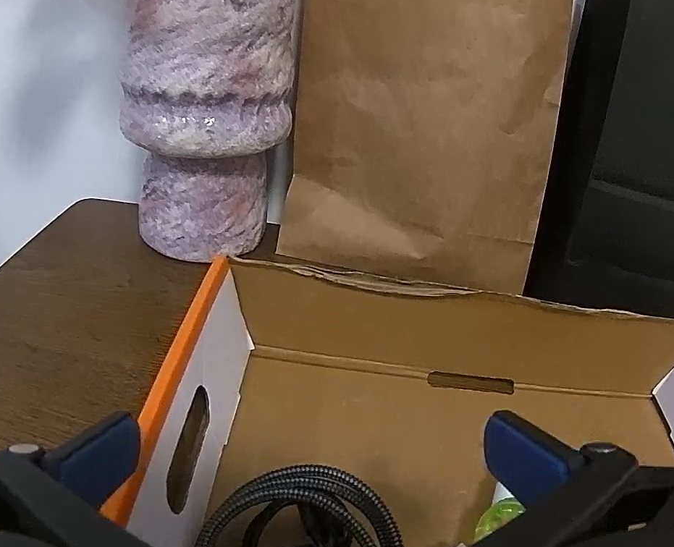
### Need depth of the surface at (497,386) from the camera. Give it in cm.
33.7 cm

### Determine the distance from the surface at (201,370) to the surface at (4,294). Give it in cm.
21.7 cm

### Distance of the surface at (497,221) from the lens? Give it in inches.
16.1 in

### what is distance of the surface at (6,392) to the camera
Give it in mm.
274 mm

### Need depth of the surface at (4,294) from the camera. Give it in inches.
13.9 in

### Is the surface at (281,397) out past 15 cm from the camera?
yes

